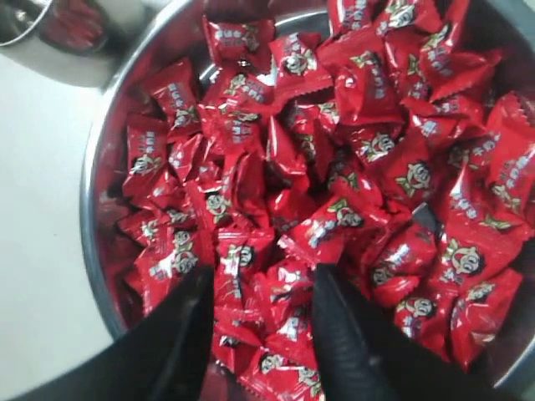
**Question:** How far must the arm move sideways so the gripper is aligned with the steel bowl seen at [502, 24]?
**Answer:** Right by 9.4 centimeters

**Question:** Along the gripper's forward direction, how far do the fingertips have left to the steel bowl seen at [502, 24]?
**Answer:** 7.2 centimeters

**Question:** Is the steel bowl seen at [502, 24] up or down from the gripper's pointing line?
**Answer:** Up

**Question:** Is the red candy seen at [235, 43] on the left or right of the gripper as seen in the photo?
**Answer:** Left

